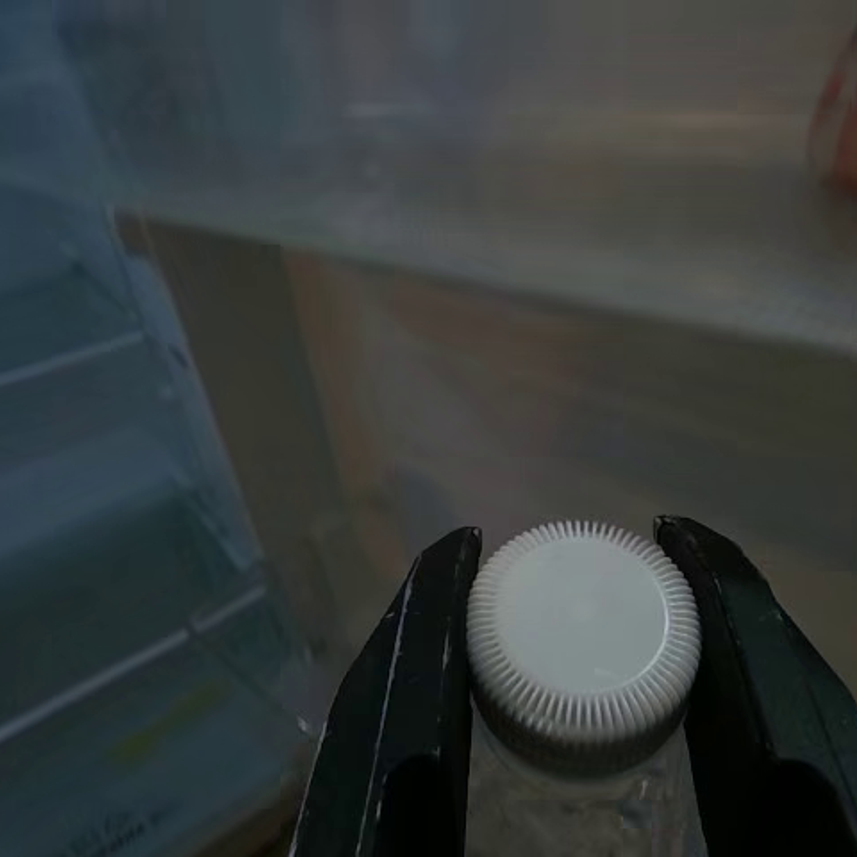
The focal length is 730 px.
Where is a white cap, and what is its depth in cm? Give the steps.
Pixel: (582, 611)
Edges: (583, 524), (583, 773)
Size in pixels = 773 − 524 = 249 px
Physical size ≈ 2.7 cm
Depth = focal length × physical size ÷ size in pixels = 730 × 2.7 ÷ 249 = 7.9 cm
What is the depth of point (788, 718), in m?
0.068
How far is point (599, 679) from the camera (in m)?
0.075
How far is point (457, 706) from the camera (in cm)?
7.4
